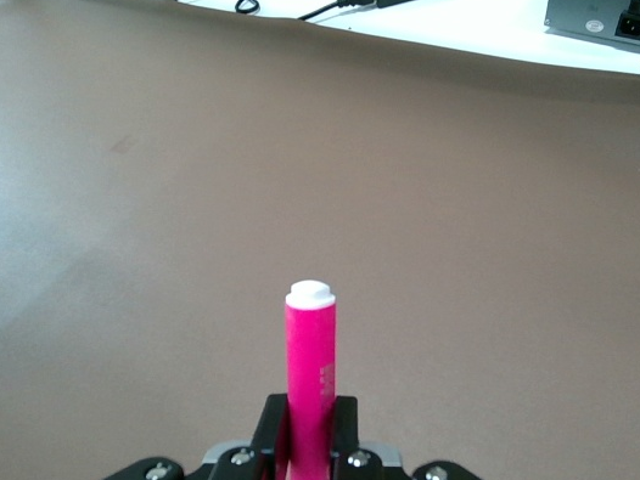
(1) Find the depth of pixel (615, 464).
A) 24 centimetres B) 41 centimetres
Solution: A
(2) Find the depth of pixel (111, 126).
A) 83 centimetres B) 56 centimetres
Solution: B
(3) Find the depth of pixel (602, 414).
A) 18 centimetres B) 37 centimetres C) 26 centimetres D) 13 centimetres
Solution: C
(4) Find the depth of pixel (561, 463).
A) 111 centimetres B) 52 centimetres C) 237 centimetres D) 25 centimetres
Solution: D
(5) Find the depth of pixel (15, 188).
A) 52 centimetres B) 25 centimetres
Solution: A
(6) Find the depth of pixel (93, 312).
A) 58 centimetres B) 38 centimetres
Solution: B
(7) Pixel (617, 213) is how far from the camera?
A) 18 centimetres B) 35 centimetres C) 5 centimetres D) 10 centimetres
Solution: B
